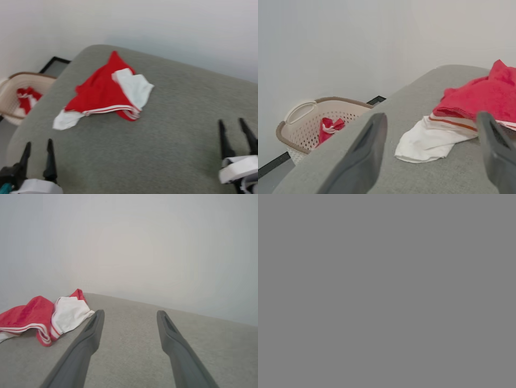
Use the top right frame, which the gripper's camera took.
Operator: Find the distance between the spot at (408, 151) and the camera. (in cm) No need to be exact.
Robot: Maybe 28cm.
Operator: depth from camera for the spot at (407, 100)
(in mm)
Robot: 384mm or so.
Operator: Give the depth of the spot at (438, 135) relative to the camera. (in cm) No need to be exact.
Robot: It's roughly 29cm from the lens.
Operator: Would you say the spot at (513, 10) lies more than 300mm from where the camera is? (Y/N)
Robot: Y
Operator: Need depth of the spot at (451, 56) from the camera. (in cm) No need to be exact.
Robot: The camera is 74cm from the spot at (451, 56).
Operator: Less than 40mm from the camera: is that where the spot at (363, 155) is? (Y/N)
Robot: N
